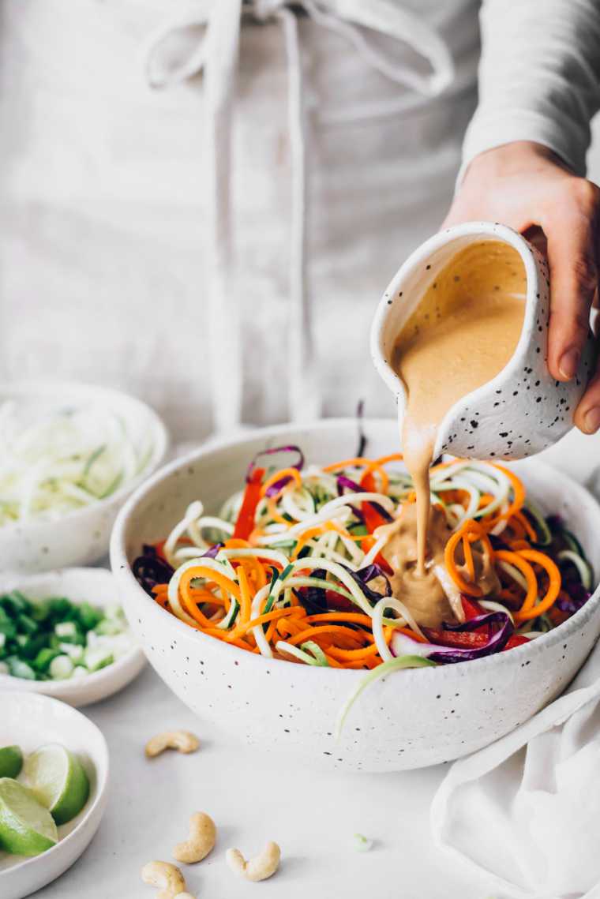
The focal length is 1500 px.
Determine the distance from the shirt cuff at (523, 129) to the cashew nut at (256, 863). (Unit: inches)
Taking depth into account, the shirt cuff at (523, 129) and the cashew nut at (256, 863) are 16.2in apart.
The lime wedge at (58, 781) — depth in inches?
The camera is separated from the lime wedge at (58, 781) by 27.5in.
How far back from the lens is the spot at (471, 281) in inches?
The range from the camera to the spot at (471, 281) is 28.8in.
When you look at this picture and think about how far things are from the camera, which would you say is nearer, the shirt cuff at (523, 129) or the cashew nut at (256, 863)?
Of the shirt cuff at (523, 129) and the cashew nut at (256, 863), the one in front from the camera's view is the cashew nut.
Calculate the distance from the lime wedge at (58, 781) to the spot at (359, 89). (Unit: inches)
Going straight from the lime wedge at (58, 781) to the spot at (359, 89) covers 18.8in.
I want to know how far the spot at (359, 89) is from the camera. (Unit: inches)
The estimated depth of the spot at (359, 89) from the camera is 37.1in.
